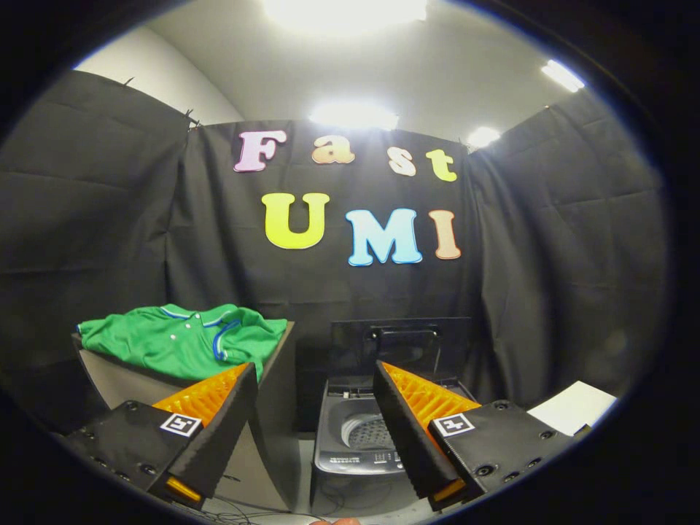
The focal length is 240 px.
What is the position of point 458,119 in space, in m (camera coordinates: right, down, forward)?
(1.382, -1.983, 2.173)

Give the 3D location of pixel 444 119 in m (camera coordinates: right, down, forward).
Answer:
(1.200, -1.972, 2.207)

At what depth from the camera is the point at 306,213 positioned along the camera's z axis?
114.7 cm

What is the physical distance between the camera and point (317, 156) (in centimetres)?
118.8

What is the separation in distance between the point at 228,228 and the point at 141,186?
0.505m

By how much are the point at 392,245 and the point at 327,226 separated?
0.338 meters

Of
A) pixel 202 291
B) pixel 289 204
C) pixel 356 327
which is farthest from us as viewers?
pixel 289 204

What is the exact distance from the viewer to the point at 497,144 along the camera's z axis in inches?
44.39

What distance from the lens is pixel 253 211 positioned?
3.505 feet

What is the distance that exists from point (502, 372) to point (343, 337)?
3.029 feet

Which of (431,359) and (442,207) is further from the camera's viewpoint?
(442,207)

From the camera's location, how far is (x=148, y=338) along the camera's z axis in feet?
0.829

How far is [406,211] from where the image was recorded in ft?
3.975

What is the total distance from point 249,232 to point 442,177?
45.64 inches

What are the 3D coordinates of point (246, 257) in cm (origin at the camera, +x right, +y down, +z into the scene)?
(-47.2, -3.2, 102.6)

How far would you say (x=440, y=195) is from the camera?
4.159ft

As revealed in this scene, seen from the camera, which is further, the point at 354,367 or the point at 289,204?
the point at 289,204

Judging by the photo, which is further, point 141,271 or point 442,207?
point 442,207

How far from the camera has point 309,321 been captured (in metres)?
1.059

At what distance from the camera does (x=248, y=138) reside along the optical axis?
108.1cm

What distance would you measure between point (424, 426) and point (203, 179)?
1317 millimetres

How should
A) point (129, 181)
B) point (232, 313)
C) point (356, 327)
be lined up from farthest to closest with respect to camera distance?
point (129, 181)
point (356, 327)
point (232, 313)

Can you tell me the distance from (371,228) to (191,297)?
0.948m
